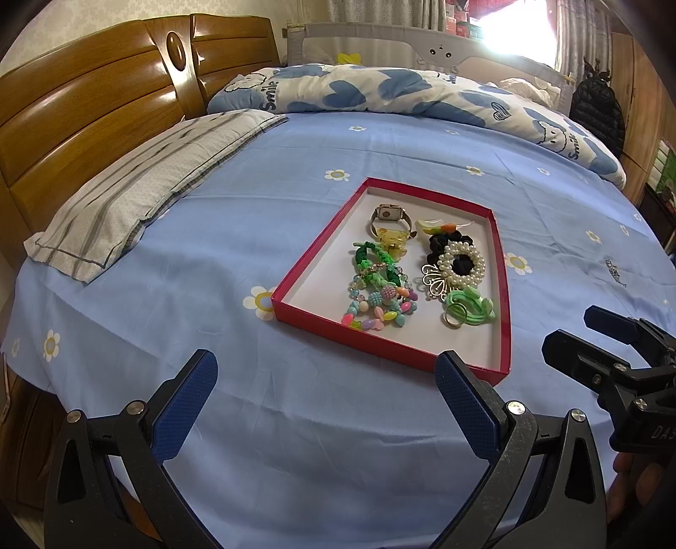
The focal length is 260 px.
Need depth of the point at (203, 270) from the camera. Use centimeters. Round it. Spell it out.
Twenty-nine centimetres.
Depth of the point at (166, 217) from the viewer? Use centimeters. Round it. Spell it out.
Thirty-eight centimetres.
Ranking the point at (477, 143) and the point at (538, 248) by distance from the camera, which comes out farther?
The point at (477, 143).
Given the point at (391, 475) and the point at (113, 216), return the one farther from the camera.
The point at (113, 216).
Depth reading at the point at (237, 214)? Use centimeters. Round it. Spell it out.
Thirty-seven centimetres.
